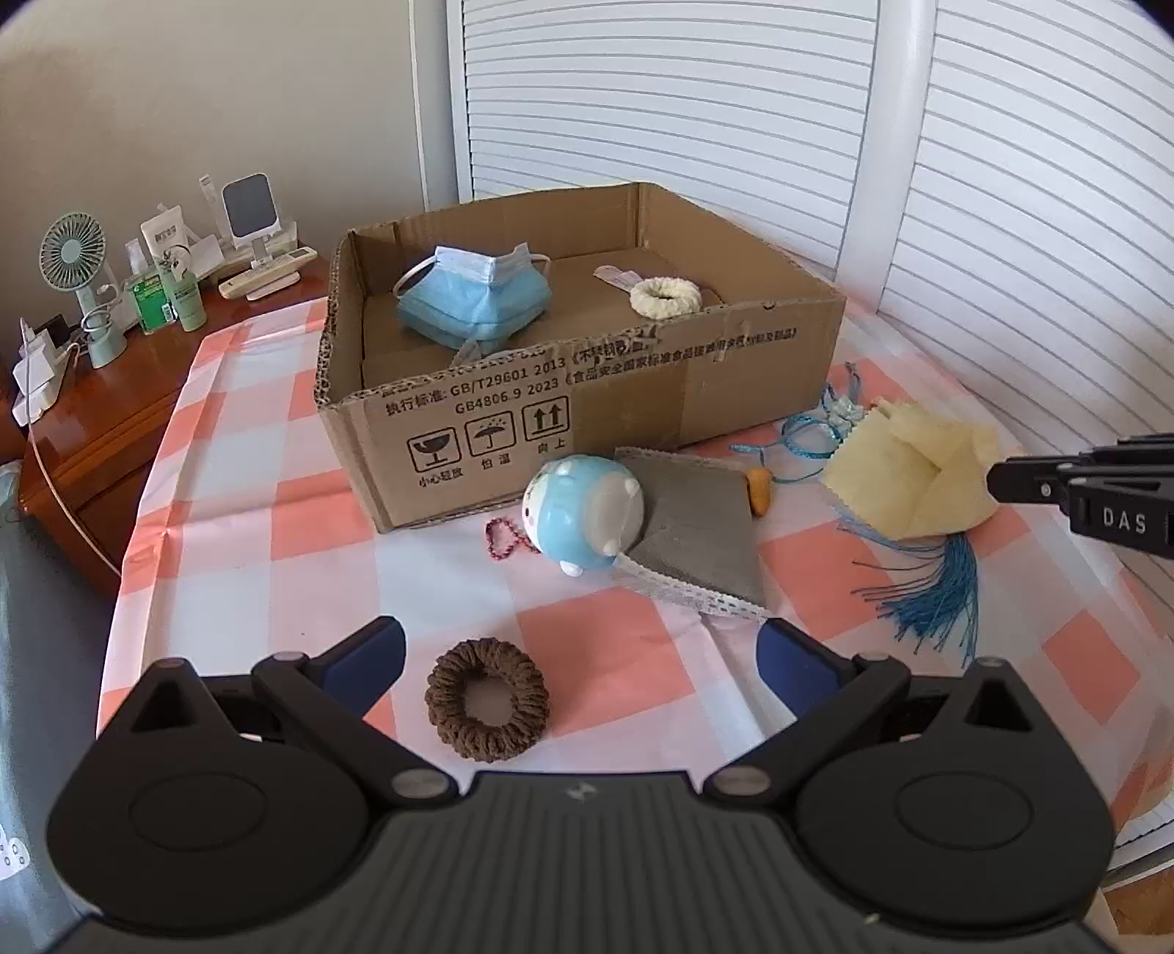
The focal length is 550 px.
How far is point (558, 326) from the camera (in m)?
0.327
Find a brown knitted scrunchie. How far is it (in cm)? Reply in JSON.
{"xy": [491, 657], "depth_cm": 18.6}
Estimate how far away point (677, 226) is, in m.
0.378
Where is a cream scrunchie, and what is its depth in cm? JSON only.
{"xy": [658, 299], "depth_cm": 32.1}
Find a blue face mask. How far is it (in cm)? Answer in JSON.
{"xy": [483, 299], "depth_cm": 27.7}
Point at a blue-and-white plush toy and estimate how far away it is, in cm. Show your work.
Location: (580, 505)
Edge pixels: (544, 554), (622, 465)
Size in the image = sqrt((622 - 544)^2 + (554 - 465)^2) = 118 px
Physical size ≈ 4.5 cm
Distance = focal length * physical size / size in the image = 550 * 4.5 / 118 = 21.0 cm
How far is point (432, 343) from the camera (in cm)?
31.6
